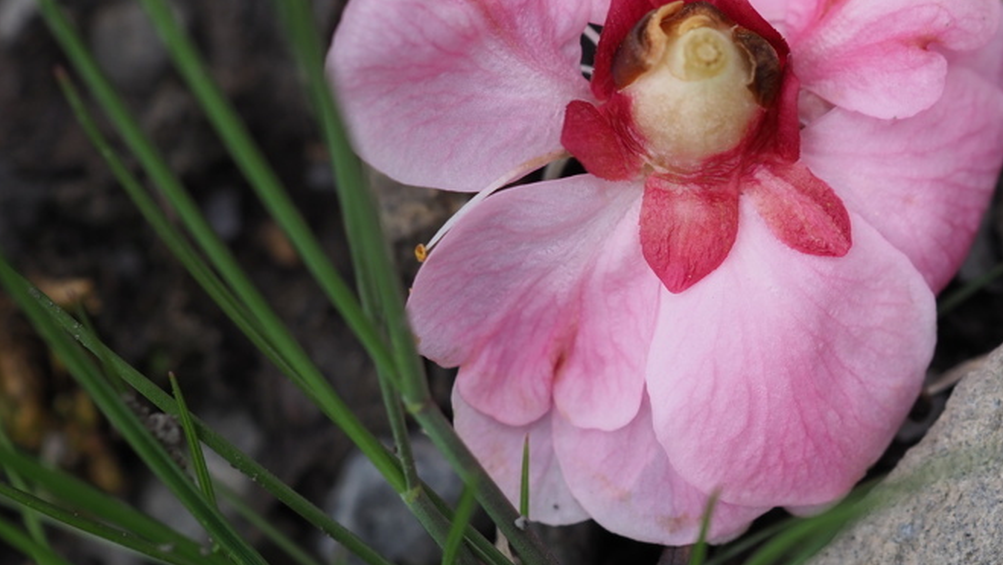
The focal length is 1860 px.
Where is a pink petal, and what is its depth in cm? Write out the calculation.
Pixel: (787, 367)
Opposite edges: (675, 466), (909, 261)
Apparent size = √((909 − 675)² + (466 − 261)²) = 311 px
Actual size ≈ 1.1 cm
Distance = focal length × actual size ÷ apparent size = 1860 × 1.1 ÷ 311 = 6.6 cm
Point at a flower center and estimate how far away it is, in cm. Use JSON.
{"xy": [694, 82], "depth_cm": 6.3}
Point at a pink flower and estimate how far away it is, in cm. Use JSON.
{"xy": [682, 133], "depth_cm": 6.4}
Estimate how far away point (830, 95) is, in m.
0.066
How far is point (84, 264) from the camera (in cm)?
8.2
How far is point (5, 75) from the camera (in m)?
0.090
